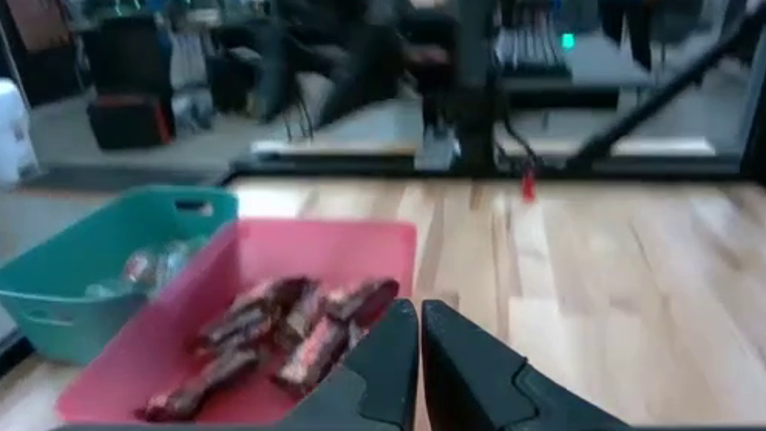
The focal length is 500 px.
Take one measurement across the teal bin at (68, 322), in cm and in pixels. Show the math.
Physical size ≈ 21.3 cm
Opposite edges: (21, 331), (200, 188)
Size in the image = √((200 − 21)² + (331 − 188)²) = 229 px
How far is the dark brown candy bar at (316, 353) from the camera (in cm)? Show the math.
Physical size ≈ 6.3 cm
Opposite edges: (288, 388), (340, 325)
Size in the image = √((340 − 288)² + (388 − 325)²) = 82 px
Depth = focal length × physical size ÷ size in the image = 500 × 6.3 ÷ 82 = 38.4 cm
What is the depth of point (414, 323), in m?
0.090
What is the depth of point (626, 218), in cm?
58.2
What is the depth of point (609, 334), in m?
0.404
